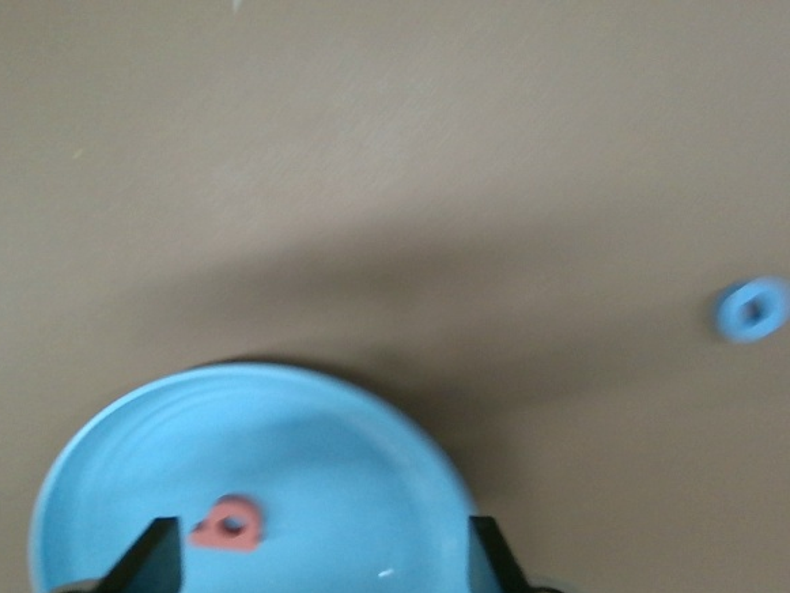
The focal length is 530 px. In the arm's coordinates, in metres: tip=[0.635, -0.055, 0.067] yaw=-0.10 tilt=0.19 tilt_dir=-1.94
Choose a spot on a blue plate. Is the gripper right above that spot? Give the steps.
Blue plate: pixel (328, 435)
Where the gripper would land: (342, 437)
Gap right in the image ≈ -0.006 m
Gap up in the image ≈ 0.001 m
Image right, in the arm's axes = (cos(yaw), sin(yaw)) = (cos(-0.10), sin(-0.10)) = (0.995, -0.100)
Image up, in the arm's axes = (-sin(yaw), cos(yaw)) = (0.100, 0.995)
Move = gap right × image right + gap up × image up = -0.006 × (0.995, -0.100) + 0.001 × (0.100, 0.995) = (-0.006, 0.002) m
Target = tip + move = (0.635, -0.055) + (-0.006, 0.002) = (0.629, -0.053) m
Distance to move = √((-0.006)² + 0.002²) = 0.006 m
Lined up (within 0.02 m)? 0.006 < 0.02, so yes
